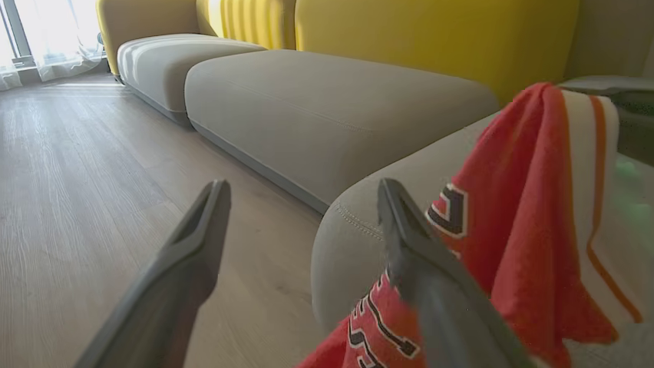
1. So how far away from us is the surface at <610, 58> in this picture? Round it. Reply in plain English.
Looks like 1.2 metres.
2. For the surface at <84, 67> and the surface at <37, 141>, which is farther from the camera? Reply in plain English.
The surface at <84, 67> sits farther back.
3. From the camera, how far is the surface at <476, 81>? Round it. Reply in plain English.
Approximately 1.1 metres.
